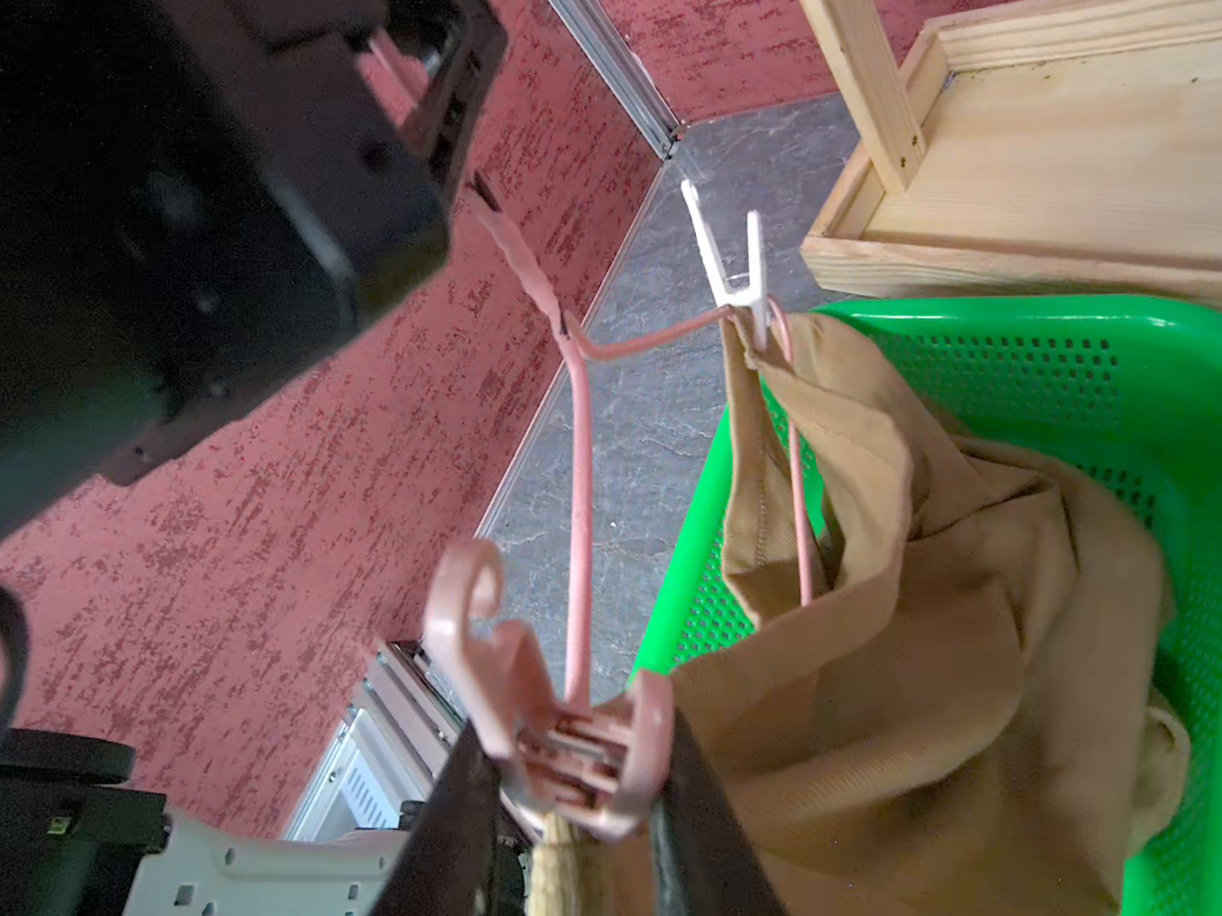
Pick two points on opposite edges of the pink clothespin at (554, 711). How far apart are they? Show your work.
True span ≈ 3.8 cm
Edge pixels: (425, 612), (659, 792)
Apparent span = √((659 - 425)² + (792 - 612)²) = 295 px
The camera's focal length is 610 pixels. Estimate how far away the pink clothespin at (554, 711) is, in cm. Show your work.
Depth = focal length × true span / apparent span = 610 × 3.8 / 295 = 7.9 cm
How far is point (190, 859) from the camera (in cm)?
23.8
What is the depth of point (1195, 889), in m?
0.220
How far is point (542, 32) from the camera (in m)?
0.729
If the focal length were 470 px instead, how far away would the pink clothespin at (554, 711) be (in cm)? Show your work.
Depth = focal length × true span / apparent span = 470 × 3.8 / 295 = 6.1 cm
